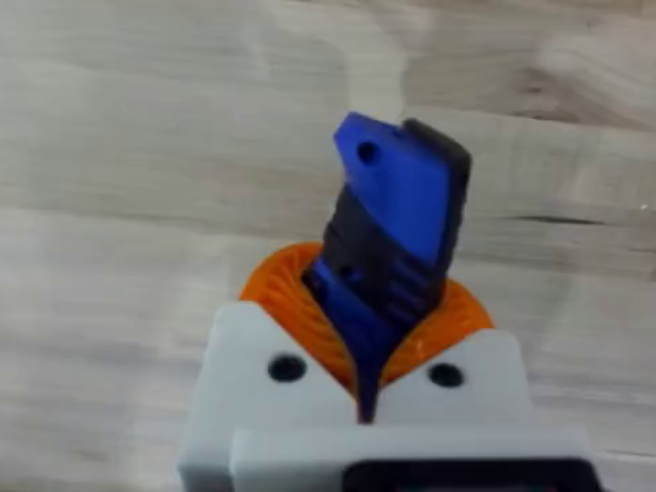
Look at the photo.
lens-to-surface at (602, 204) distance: 11.8 inches.
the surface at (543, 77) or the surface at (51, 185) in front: The surface at (543, 77).
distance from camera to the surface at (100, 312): 13.7 inches.
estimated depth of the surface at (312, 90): 11.3 inches.
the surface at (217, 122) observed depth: 11.7 inches.
